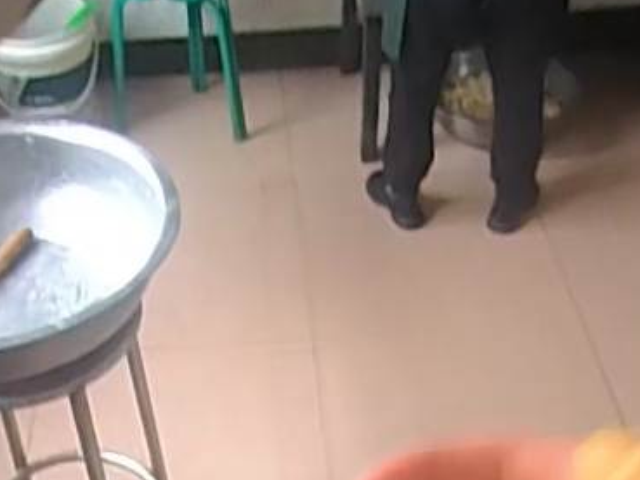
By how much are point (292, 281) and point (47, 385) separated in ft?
4.030

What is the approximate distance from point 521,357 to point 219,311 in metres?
0.698

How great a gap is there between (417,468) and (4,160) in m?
1.171

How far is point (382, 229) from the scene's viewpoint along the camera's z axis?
2.619m

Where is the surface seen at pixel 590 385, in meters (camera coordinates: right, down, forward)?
(0.592, 0.324, 2.248)

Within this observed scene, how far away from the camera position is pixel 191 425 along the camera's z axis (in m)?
2.002

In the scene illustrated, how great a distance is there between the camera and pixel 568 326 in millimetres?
2388

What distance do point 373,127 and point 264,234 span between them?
1.497ft

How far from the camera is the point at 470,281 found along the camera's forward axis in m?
2.495

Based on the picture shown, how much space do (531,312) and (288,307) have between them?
0.581 m

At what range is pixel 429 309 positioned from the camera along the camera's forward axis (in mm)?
2421

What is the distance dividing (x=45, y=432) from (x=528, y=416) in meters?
0.997

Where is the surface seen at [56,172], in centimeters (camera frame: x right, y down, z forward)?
(-35.3, -8.9, 135.1)

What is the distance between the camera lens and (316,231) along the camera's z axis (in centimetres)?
260.7

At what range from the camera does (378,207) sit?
2.634 metres

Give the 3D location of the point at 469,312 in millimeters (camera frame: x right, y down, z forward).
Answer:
(351, 176, 2421)

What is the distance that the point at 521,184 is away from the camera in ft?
8.422

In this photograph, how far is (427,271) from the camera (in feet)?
8.246
